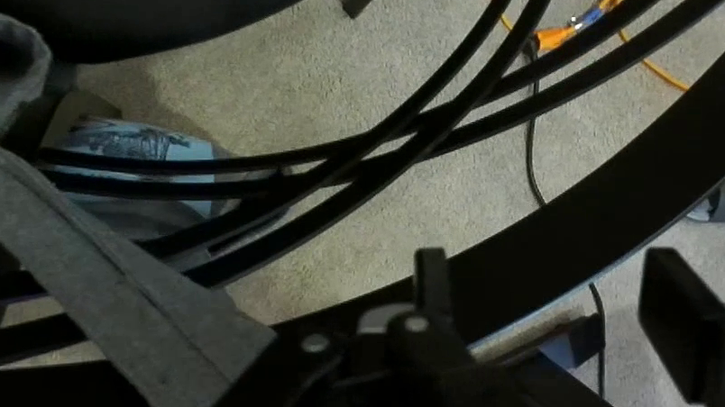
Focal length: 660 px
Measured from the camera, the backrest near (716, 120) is 10.3 in away.
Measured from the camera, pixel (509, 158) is 50.2 in away.
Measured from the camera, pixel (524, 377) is 47.5 in away.
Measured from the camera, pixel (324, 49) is 46.3 in away.
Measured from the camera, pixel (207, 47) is 44.6 in away.
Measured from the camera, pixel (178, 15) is 23.0 in away.
